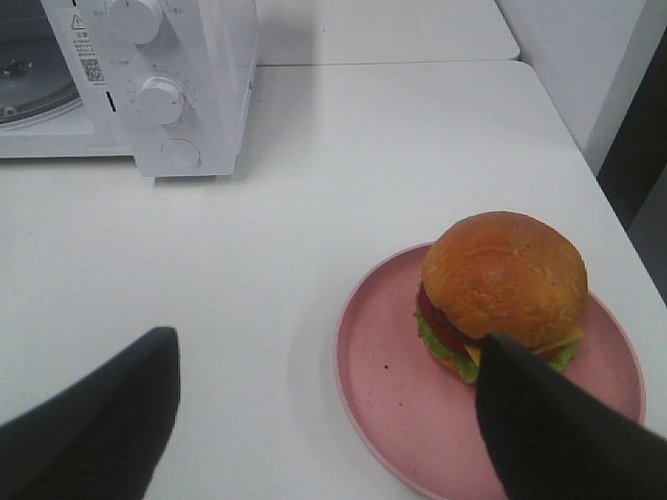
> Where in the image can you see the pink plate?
(x=386, y=376)
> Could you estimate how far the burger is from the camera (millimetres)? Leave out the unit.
324
